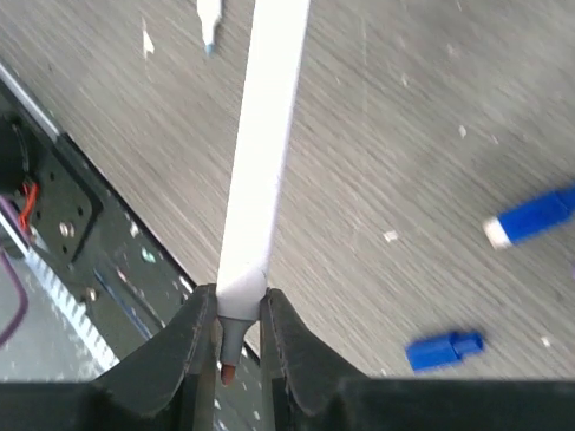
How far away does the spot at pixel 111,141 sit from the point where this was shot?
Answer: About 34.6cm
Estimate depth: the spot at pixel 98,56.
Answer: About 33.9cm
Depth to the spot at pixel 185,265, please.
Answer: About 32.6cm
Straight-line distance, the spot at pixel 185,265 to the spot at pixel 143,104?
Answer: About 10.7cm
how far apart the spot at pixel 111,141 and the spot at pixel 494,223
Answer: About 25.0cm
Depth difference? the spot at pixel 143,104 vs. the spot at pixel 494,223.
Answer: About 11.1cm
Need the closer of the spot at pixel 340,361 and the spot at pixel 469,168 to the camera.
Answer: The spot at pixel 340,361
